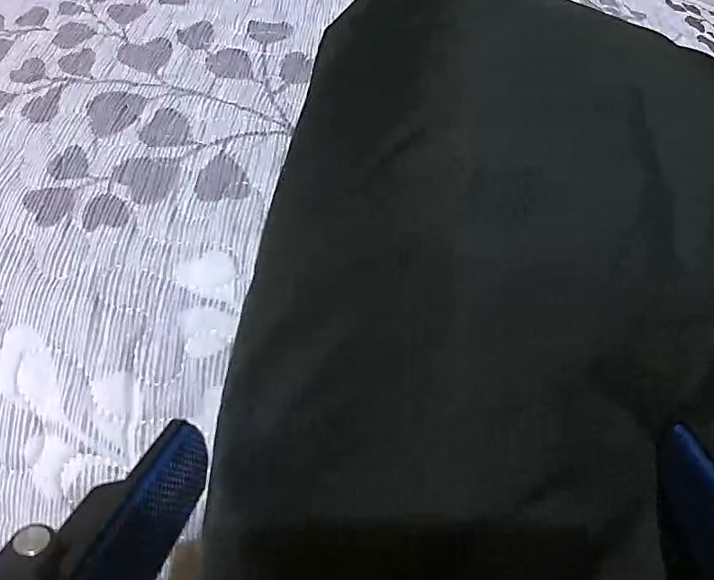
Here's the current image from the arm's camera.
1. which is nearer, the spot at pixel (197, 117) or the spot at pixel (345, 305)
Tell me briefly.
That would be the spot at pixel (345, 305).
2. How far back from the lens is the spot at pixel (284, 65)? (in cm) Tell me briefly.
That's 24.8 cm.
3. How far is the spot at pixel (417, 448) from where the picture was taken? (in cm) Tell me briefly.
About 10.5 cm.
4. What's the distance from my viewpoint to the spot at pixel (507, 505)? (in cm) Tell me briefly.
I'd estimate 9.9 cm.
5. How far off is the spot at pixel (545, 448) from whoever took this picture? (in cm) Tell me briefly.
It's 10.5 cm away.
6. What's the straight distance from the spot at pixel (284, 65) over to the spot at pixel (483, 423)? (in cm) Tell me briefly.
I'd say 20.3 cm.
7. What's the camera's distance to the spot at pixel (483, 423)? (in cm) Tell me briefly.
10.7 cm, roughly.
